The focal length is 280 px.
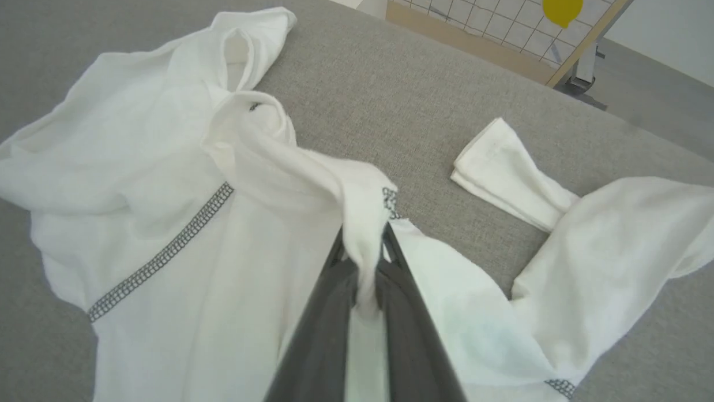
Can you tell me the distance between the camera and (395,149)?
0.653 feet

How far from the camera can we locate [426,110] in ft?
0.712

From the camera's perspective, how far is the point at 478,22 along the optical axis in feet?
2.139

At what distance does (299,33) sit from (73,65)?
0.184 metres

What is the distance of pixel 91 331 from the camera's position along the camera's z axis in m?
0.149

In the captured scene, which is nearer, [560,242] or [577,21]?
[560,242]

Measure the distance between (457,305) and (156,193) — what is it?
17.0cm

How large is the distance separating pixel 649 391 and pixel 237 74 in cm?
32.8

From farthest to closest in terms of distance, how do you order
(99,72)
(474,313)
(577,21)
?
1. (577,21)
2. (99,72)
3. (474,313)

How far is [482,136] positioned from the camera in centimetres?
18.5

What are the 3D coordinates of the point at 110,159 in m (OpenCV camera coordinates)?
(-0.147, -0.025, 0.164)

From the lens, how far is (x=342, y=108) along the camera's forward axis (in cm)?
21.1

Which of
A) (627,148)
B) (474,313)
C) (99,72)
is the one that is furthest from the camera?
(627,148)

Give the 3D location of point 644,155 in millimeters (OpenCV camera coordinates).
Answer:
(239, -38, 227)

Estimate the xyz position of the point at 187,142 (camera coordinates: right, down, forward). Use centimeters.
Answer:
(-10.7, -3.7, 17.6)

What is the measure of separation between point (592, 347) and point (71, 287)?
0.917 feet

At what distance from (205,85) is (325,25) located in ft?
0.410

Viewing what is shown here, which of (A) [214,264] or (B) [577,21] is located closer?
(A) [214,264]

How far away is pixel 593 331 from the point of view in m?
0.144

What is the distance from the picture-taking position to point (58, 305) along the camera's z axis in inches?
6.02

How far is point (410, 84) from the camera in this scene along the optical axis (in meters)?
0.228

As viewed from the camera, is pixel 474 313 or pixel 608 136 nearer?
pixel 474 313

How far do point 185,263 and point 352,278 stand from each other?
0.126 metres
